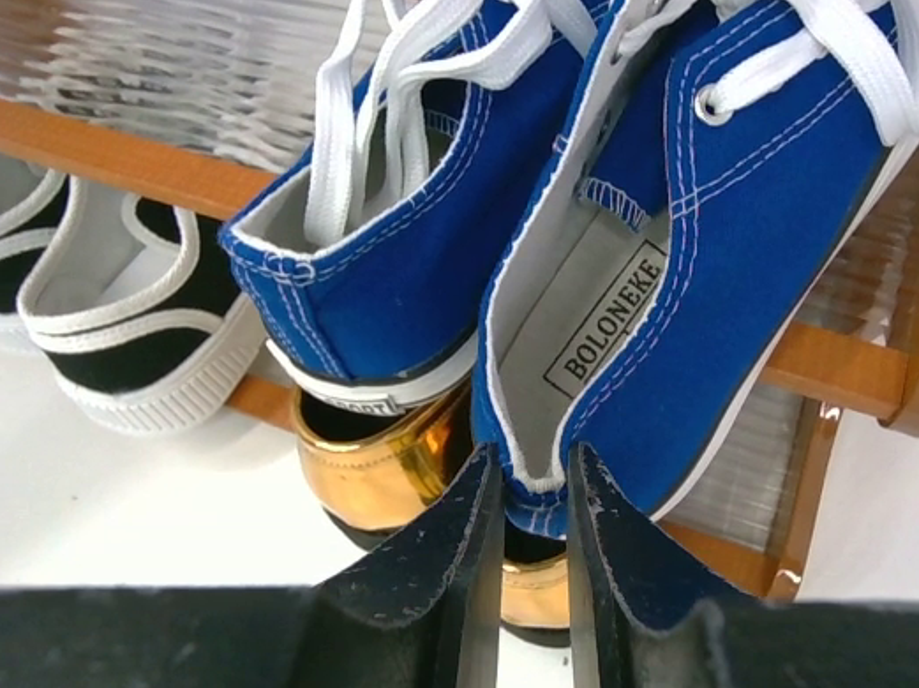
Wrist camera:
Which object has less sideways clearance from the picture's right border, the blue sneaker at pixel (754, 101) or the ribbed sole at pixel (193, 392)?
The blue sneaker
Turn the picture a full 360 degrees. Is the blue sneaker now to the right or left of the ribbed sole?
Right
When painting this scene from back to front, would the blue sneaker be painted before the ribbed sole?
No
